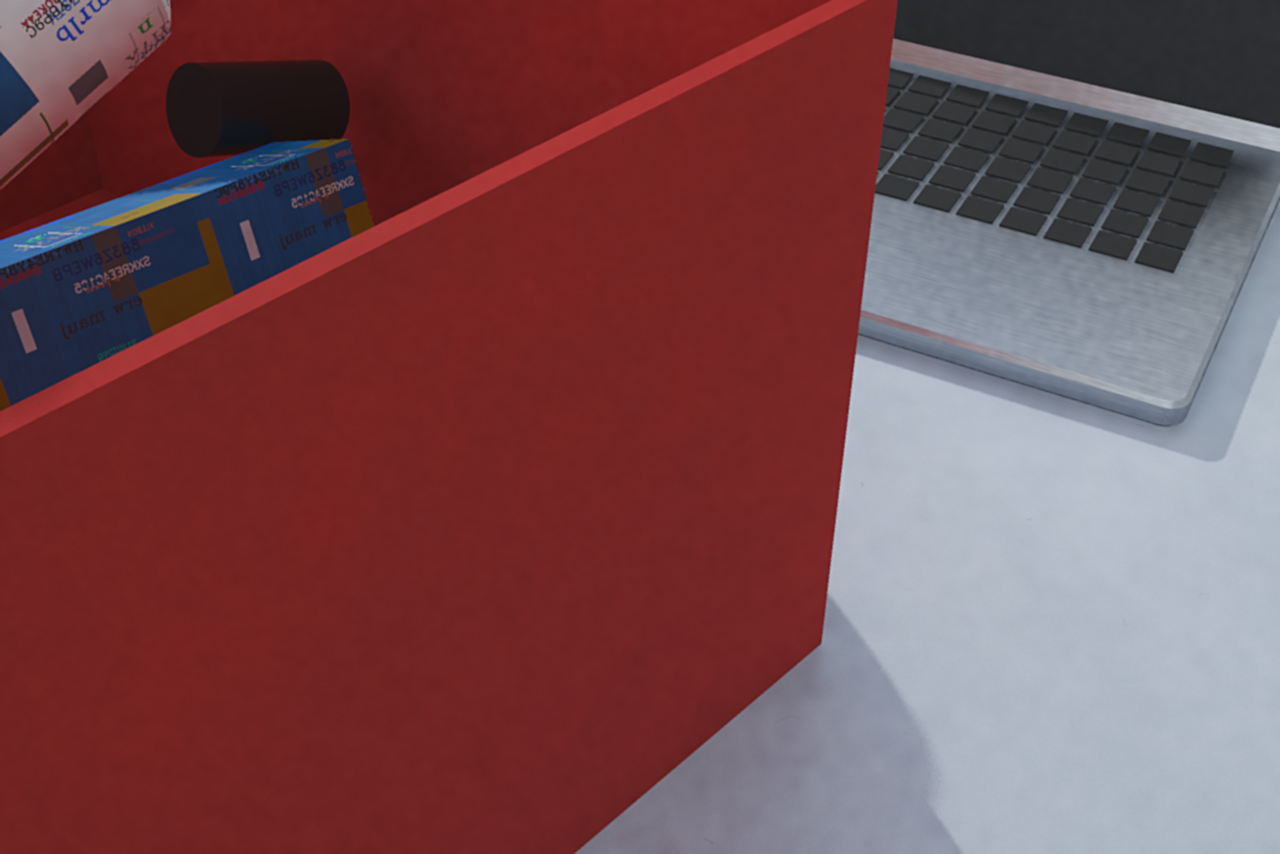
Between the cylinder at (254, 105) and the spot at (275, 840), the object deeper in the scene is the cylinder at (254, 105).
In camera coordinates, the spot at (907, 101) has a depth of 774 millimetres.
Looking through the camera, the spot at (188, 278) is about 444 millimetres away.
Relative to the camera, the spot at (1075, 295) sits at a depth of 653 millimetres.
In this photo, of the spot at (559, 760) and the spot at (986, 40), the one closer to the camera is the spot at (559, 760).
